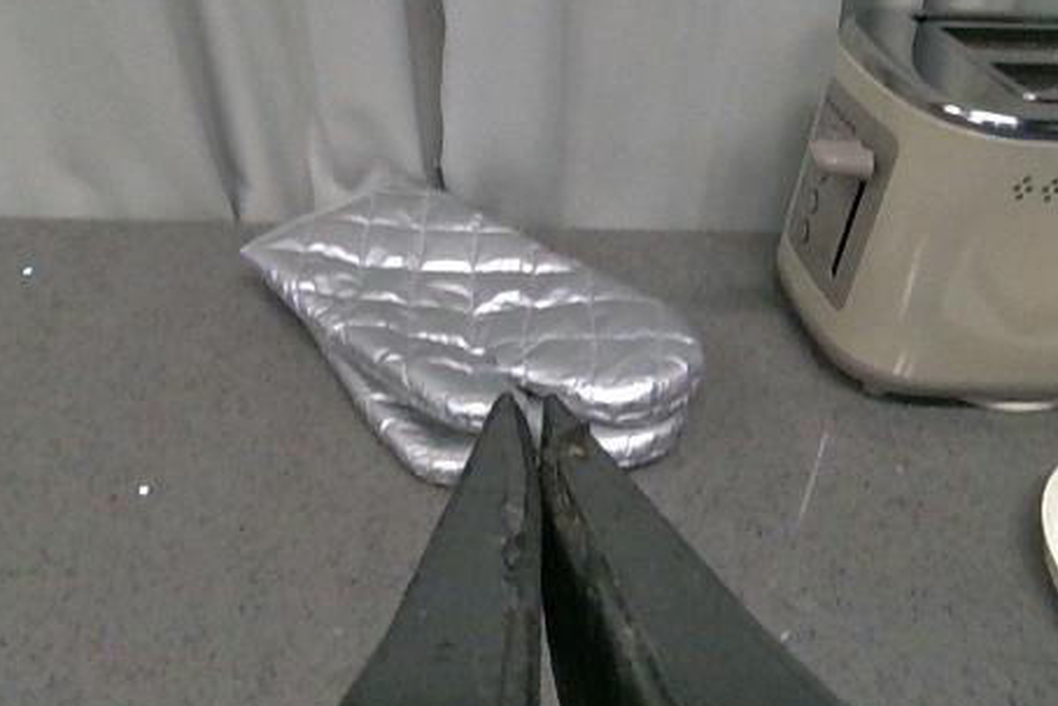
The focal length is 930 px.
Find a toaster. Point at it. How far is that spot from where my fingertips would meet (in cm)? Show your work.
Where the fingertips would meet: at (520, 397), depth ≈ 10.2 cm
Toaster: at (977, 236), depth ≈ 46.6 cm
Ahead = object depth - fingertip depth = 46.6 - 10.2 = 36.4 cm
Right of the fingertips ≈ 26.8 cm
Down from the fingertips ≈ -1.4 cm
Straight-line distance = √(ahead² + right² + down²) = √(36.4² + 26.8² + (-1.4)²) = 45.2 cm
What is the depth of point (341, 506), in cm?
46.5
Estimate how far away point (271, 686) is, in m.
0.379
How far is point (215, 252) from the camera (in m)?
0.659
